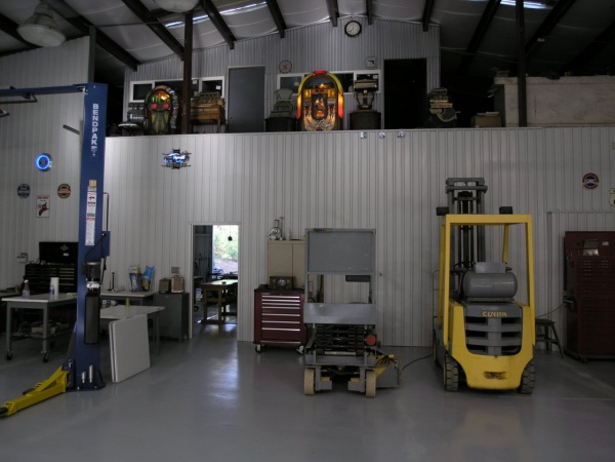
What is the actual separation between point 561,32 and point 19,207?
11289mm

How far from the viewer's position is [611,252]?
19.5ft

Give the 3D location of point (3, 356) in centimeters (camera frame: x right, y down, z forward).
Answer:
(-436, 180, 586)

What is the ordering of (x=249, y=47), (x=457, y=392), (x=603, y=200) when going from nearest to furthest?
(x=457, y=392) < (x=603, y=200) < (x=249, y=47)

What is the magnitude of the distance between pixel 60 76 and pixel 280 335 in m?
6.55

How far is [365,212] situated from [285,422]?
13.0 ft

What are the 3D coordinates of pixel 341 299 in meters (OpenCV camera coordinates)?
(0.59, 1.16, 6.96)

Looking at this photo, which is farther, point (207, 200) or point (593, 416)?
point (207, 200)

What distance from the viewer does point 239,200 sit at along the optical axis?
23.7ft

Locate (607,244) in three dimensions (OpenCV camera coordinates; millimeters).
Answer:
(4388, 203, 5977)

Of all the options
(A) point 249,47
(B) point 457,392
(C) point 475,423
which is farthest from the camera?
(A) point 249,47

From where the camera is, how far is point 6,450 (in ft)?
10.5

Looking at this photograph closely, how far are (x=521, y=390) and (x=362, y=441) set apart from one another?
2.25m

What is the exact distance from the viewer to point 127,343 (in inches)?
199

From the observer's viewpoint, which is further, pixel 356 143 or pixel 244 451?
pixel 356 143

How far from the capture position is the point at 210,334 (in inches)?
297

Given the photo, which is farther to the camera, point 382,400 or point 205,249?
point 205,249

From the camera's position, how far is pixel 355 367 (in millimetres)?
4738

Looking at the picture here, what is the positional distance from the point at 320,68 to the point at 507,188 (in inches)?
189

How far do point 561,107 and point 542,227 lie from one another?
6.75 ft

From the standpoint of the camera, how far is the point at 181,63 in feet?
30.3

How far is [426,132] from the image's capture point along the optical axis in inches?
271

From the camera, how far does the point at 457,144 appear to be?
22.4 feet
